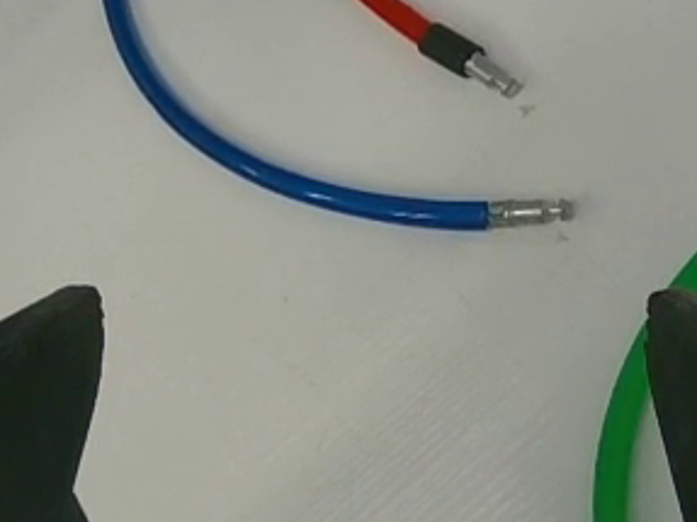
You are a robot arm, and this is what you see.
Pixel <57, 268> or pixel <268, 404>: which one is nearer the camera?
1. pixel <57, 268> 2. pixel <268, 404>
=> 2
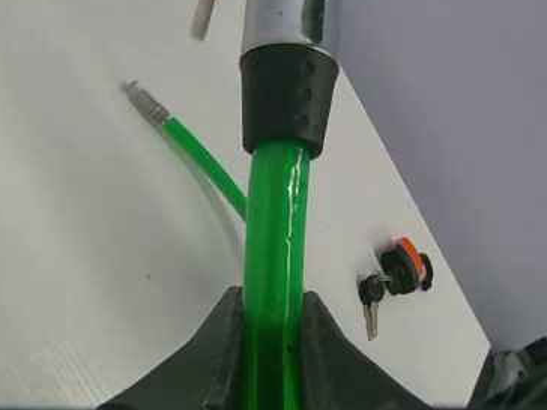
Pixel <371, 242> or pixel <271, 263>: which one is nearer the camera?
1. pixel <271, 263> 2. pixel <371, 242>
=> 1
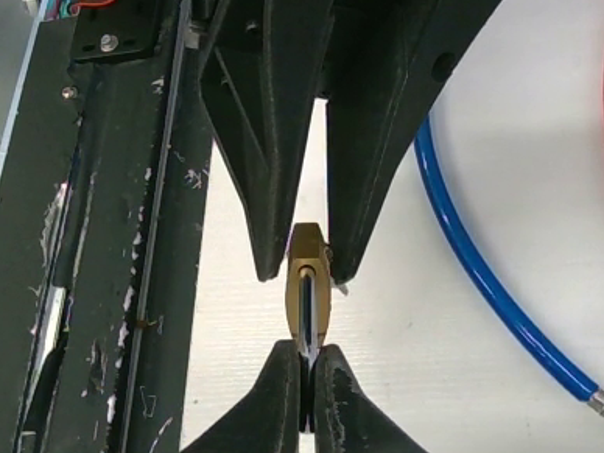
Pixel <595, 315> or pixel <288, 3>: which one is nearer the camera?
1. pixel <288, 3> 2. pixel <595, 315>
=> 1
